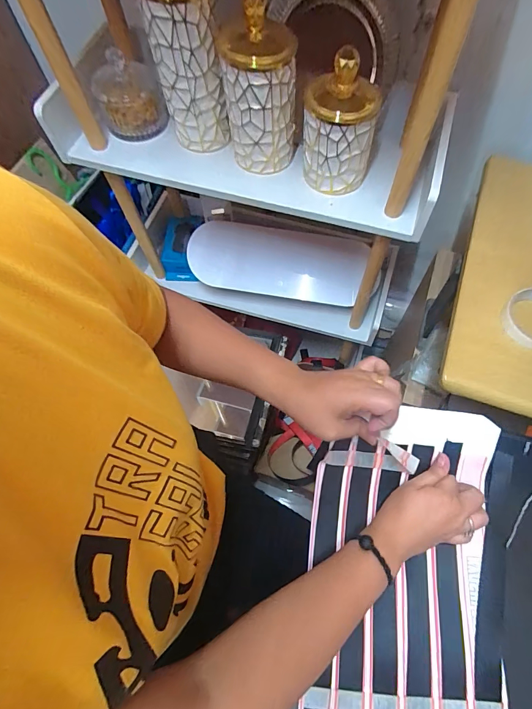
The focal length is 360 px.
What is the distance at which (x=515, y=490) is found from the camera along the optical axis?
39.3cm

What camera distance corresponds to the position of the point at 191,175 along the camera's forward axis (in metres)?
0.650

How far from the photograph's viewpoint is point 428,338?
26.71 inches

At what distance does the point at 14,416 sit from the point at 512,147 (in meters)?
0.938

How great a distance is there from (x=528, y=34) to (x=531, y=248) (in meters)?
0.377

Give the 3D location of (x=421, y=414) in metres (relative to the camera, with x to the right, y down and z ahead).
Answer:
(0.180, 0.073, 0.384)

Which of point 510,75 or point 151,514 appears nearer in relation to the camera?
point 151,514

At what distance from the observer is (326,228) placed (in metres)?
0.876

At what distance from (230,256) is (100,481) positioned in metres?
0.689

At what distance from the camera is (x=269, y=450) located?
92.8cm

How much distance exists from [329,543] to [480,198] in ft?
1.978

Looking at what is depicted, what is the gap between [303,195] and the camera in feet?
1.993

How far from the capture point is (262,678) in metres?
0.249

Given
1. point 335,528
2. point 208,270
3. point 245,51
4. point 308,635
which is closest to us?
point 308,635

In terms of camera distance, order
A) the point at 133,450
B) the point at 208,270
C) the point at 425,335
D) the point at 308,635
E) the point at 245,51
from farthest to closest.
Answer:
the point at 208,270, the point at 425,335, the point at 245,51, the point at 308,635, the point at 133,450

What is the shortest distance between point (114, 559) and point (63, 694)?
68mm

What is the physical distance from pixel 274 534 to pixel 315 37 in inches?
32.38

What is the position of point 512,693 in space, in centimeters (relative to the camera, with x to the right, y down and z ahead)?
(25.5, 35.2, 29.2)

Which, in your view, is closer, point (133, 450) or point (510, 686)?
point (133, 450)

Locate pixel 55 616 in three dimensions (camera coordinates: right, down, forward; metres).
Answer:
(-0.110, 0.141, 0.180)

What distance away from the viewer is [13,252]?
0.208 m

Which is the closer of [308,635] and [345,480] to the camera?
[308,635]

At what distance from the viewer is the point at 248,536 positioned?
55.4cm
